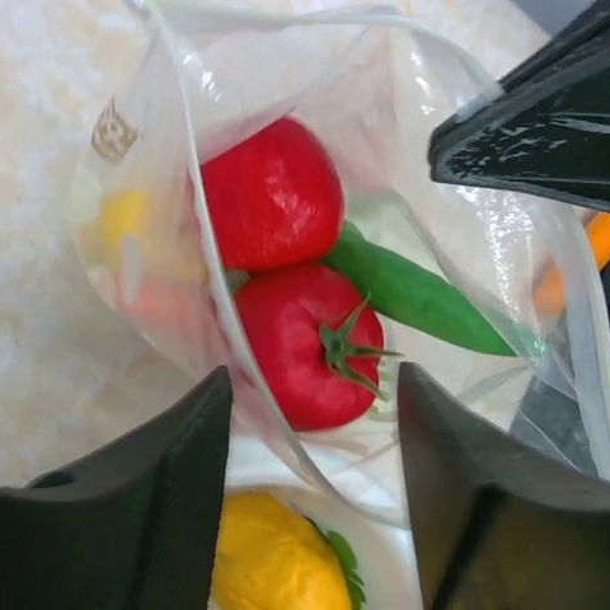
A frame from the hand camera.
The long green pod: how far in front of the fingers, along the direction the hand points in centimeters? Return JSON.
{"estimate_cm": 9.0}

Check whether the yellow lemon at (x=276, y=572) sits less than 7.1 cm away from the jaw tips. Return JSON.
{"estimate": false}

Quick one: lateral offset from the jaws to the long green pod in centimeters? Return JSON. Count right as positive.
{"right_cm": 4.4}

